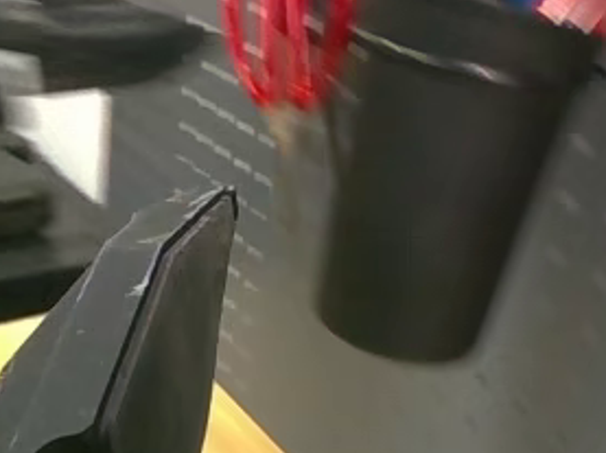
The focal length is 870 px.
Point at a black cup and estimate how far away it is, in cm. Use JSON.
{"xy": [462, 82], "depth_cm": 25.9}
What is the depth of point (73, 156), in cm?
109.5
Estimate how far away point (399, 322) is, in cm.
28.2
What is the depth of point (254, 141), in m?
0.52
